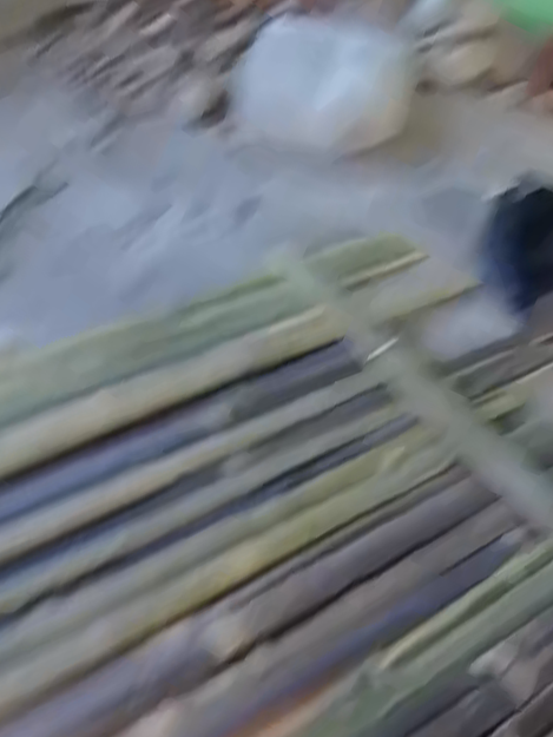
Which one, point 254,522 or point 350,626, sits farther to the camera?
point 254,522

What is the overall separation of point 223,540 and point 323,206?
0.632m

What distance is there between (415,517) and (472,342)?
324 millimetres

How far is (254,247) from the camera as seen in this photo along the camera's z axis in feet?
3.986

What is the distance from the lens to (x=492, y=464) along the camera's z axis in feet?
2.540

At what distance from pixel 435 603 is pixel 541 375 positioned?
1.055 feet

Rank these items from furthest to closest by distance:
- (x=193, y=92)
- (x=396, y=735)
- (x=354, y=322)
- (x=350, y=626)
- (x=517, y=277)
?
(x=193, y=92), (x=517, y=277), (x=354, y=322), (x=350, y=626), (x=396, y=735)

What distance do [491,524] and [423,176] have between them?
0.594 metres

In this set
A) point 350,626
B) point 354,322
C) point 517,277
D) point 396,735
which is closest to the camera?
point 396,735

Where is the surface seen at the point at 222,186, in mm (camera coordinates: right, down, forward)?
(-80, -268, 1236)

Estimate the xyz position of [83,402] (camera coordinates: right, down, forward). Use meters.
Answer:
(-0.206, 0.038, 0.869)

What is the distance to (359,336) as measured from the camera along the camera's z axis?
947 mm

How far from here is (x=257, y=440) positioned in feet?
2.649

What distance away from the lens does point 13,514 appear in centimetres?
75.5

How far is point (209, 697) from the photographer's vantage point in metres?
0.621

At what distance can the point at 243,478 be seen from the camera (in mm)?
776

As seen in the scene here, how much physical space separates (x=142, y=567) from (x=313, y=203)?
67.8 cm

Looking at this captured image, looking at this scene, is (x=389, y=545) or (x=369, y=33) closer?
(x=389, y=545)

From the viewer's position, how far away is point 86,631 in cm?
66.4

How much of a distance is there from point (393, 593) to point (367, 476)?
11.8 centimetres

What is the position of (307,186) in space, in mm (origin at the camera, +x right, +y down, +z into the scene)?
(46, -264, 1208)

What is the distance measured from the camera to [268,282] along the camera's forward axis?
38.90 inches

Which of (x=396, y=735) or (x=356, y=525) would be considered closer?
(x=396, y=735)
